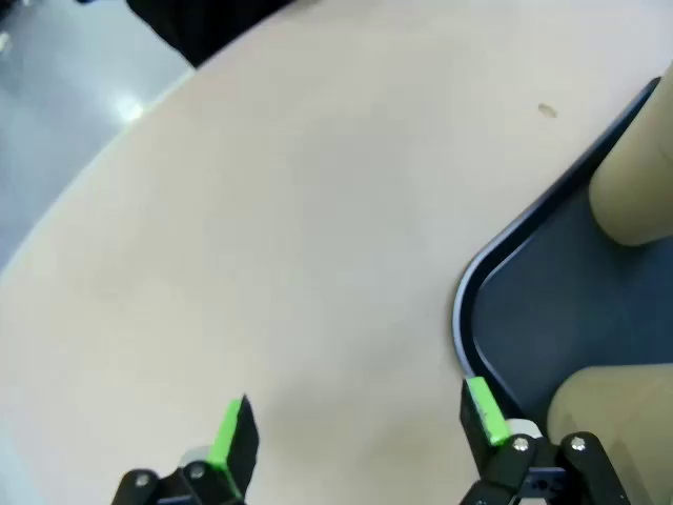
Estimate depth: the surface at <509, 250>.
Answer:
I'd say 230 millimetres.
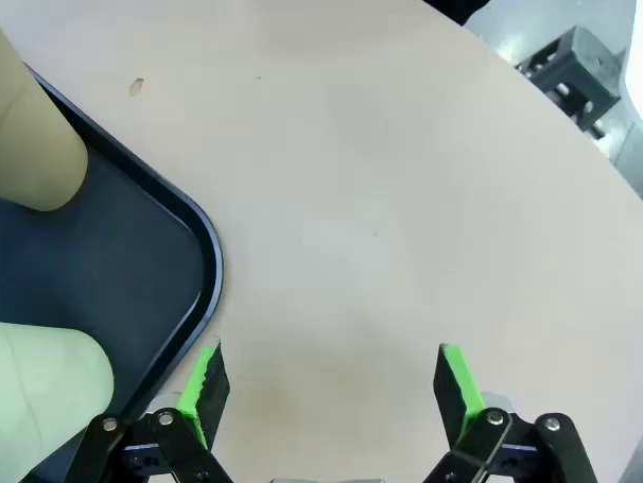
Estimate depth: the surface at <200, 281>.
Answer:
I'd say 241 millimetres.
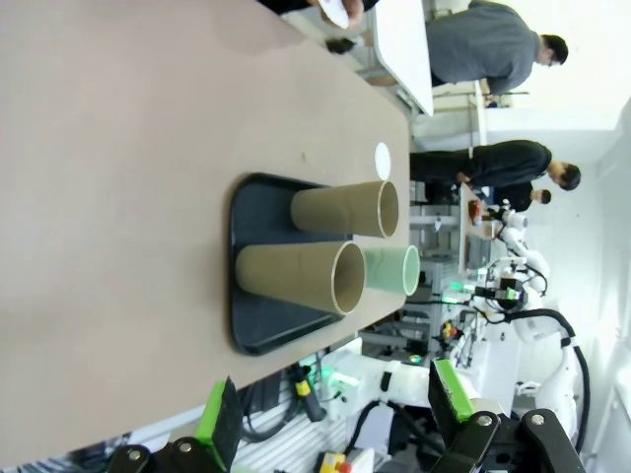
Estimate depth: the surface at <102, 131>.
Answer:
I'd say 304 millimetres.
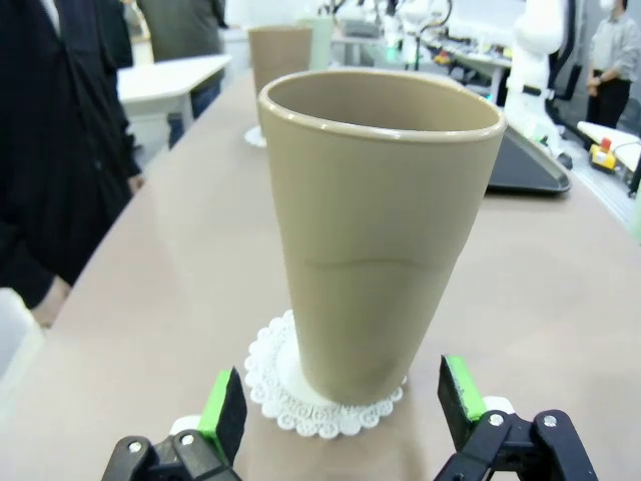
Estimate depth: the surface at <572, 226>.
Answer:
I'd say 340 millimetres.
